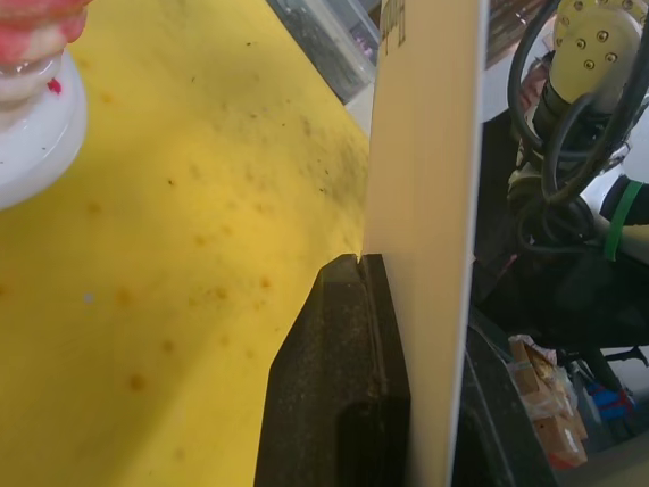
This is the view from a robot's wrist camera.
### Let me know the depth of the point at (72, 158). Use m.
0.148 metres

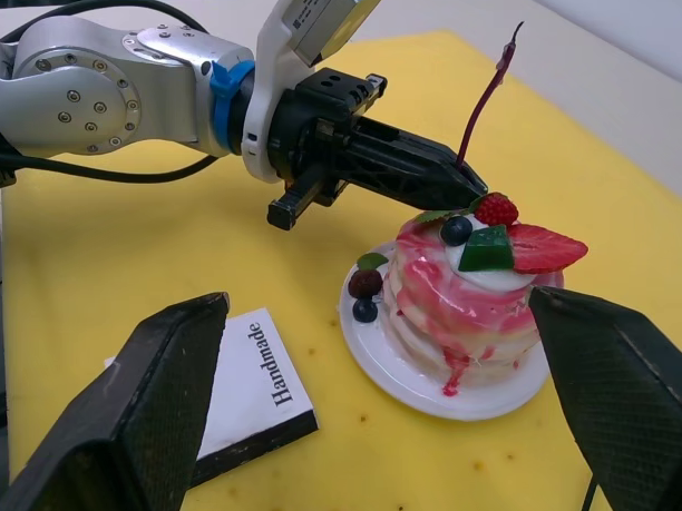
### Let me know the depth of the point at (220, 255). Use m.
0.277 metres

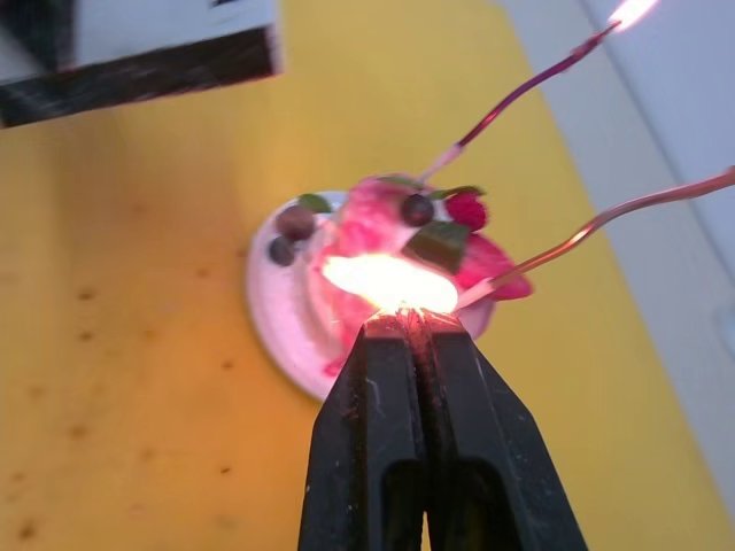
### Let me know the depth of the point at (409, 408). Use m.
0.066 metres

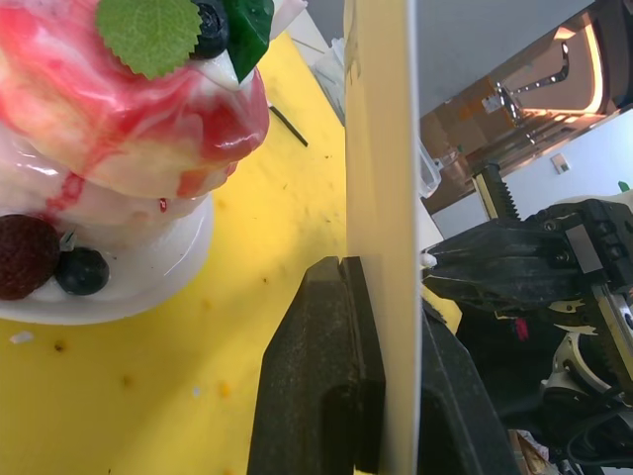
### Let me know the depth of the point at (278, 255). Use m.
0.224 metres

